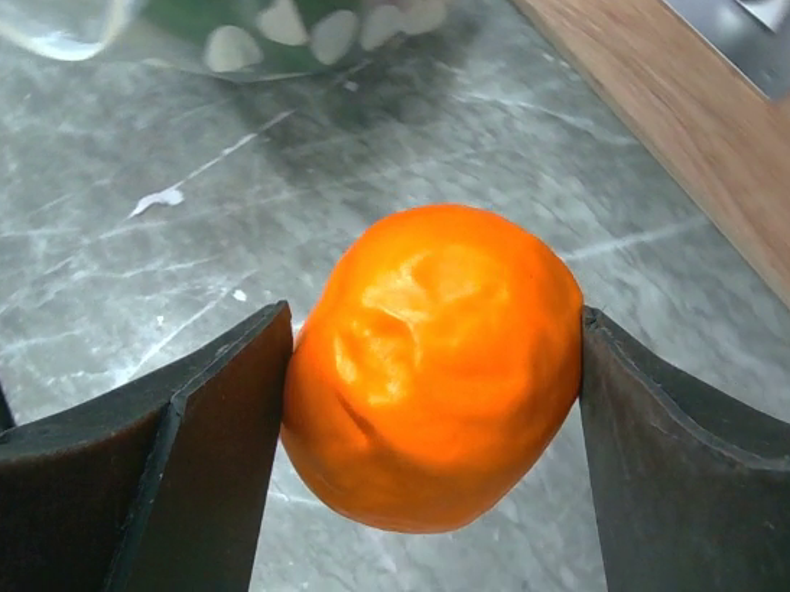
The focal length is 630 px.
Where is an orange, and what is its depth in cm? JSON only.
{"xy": [435, 367], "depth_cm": 11.9}
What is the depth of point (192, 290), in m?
0.347
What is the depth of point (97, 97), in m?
0.401
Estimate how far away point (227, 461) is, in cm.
10.3
